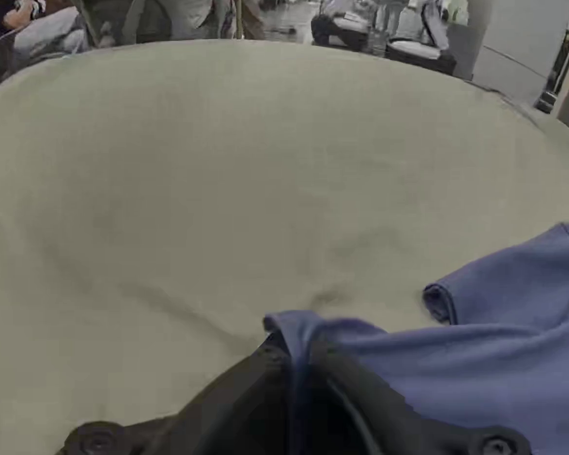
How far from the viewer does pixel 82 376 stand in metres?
0.105

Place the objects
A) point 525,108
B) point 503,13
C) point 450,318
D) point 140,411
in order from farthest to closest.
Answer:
1. point 503,13
2. point 525,108
3. point 450,318
4. point 140,411

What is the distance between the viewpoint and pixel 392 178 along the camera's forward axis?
9.39 inches

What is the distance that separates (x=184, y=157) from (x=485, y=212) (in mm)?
286

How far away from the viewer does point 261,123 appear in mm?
286

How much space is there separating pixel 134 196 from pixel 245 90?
23.6 cm

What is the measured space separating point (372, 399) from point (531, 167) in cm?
45.3

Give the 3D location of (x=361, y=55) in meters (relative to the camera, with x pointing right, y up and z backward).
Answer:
(0.200, 0.453, -0.621)

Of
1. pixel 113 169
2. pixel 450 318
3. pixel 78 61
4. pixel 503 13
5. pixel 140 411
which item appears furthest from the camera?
pixel 503 13

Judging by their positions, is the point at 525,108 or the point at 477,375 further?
the point at 525,108

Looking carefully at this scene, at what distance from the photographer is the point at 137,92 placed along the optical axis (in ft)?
1.113

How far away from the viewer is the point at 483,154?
30.6 centimetres

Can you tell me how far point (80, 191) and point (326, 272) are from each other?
0.680 feet

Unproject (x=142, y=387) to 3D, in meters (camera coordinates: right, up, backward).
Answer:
(-0.069, -0.077, -0.109)

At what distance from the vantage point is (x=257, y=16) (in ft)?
5.909

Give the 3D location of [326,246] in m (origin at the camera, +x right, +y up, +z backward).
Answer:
(0.027, -0.012, -0.178)

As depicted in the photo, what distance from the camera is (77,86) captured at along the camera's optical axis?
1.221ft

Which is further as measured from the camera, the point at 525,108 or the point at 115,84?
the point at 525,108

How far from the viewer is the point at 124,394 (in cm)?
10.5

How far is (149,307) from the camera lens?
13.8 centimetres

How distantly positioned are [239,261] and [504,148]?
0.436 meters

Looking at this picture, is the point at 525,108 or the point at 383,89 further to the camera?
the point at 525,108
